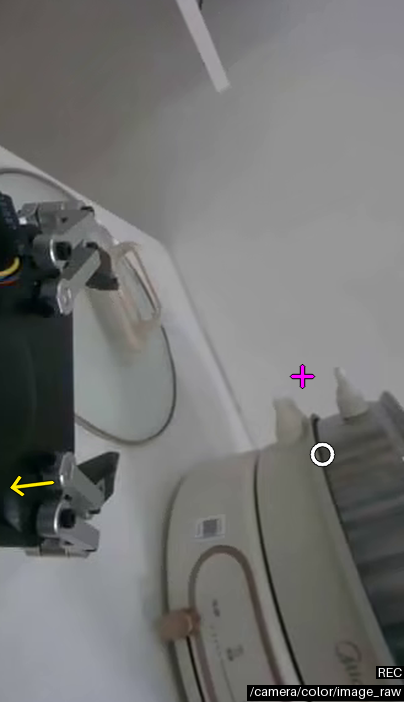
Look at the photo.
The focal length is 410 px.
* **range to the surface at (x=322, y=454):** 0.315 m.
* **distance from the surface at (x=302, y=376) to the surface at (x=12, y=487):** 0.618 m.
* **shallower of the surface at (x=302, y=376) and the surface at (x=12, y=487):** The surface at (x=12, y=487).
